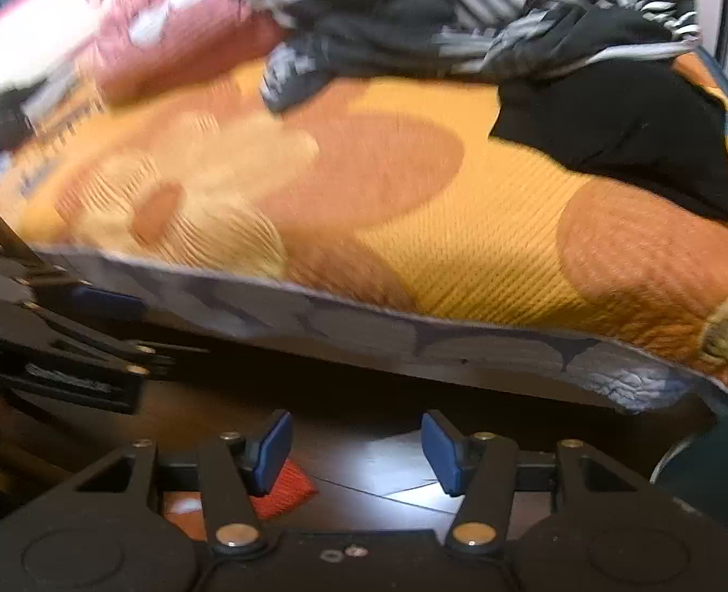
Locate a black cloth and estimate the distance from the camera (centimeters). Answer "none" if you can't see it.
column 625, row 125, 24.6cm
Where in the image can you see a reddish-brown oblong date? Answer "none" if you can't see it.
none
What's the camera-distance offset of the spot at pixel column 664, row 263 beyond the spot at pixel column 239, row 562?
17.6cm.
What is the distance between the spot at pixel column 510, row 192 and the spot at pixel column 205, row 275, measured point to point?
27.3cm.
